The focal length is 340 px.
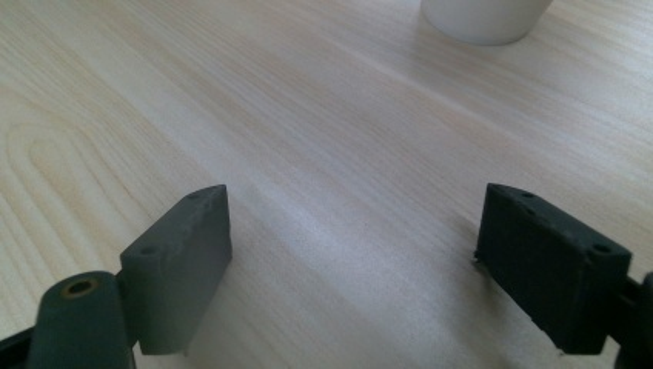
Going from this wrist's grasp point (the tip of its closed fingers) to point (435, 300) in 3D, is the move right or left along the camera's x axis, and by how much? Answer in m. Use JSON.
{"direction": "right", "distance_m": 0.025}

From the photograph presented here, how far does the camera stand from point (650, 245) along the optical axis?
0.386 ft

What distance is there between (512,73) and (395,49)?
5.9 cm

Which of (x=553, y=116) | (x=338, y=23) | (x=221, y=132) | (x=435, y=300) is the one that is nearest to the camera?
(x=435, y=300)

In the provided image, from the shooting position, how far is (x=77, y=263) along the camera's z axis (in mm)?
102

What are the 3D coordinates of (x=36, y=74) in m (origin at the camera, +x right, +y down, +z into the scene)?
(-0.124, -0.047, 0.142)

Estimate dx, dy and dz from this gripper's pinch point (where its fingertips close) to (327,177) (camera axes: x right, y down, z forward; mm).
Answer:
(-8, -9, 10)

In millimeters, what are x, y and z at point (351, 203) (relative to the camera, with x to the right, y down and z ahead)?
(9, 7, 118)

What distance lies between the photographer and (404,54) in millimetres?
165

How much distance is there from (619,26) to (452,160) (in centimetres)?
16.0

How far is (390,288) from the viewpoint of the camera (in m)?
0.104

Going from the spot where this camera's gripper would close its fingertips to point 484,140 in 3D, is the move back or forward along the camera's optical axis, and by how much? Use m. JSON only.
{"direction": "forward", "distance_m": 0.026}

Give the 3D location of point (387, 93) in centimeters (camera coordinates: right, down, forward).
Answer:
(2.7, -4.0, 14.8)

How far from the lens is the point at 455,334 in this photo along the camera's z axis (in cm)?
9.8

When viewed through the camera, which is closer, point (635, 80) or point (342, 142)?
point (342, 142)

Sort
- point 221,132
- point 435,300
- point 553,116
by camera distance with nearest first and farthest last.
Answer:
1. point 435,300
2. point 221,132
3. point 553,116

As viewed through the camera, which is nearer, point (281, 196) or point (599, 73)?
point (281, 196)

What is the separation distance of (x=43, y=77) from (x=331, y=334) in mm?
157

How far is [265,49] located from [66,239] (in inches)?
4.34

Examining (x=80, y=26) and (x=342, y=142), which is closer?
(x=342, y=142)

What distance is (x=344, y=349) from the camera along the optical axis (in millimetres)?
94

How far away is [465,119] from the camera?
5.64 inches

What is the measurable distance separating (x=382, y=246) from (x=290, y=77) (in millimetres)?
85

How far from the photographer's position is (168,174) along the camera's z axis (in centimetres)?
11.9

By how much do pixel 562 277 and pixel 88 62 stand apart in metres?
0.186

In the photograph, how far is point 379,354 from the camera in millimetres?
94

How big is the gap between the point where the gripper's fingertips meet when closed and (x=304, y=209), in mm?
17
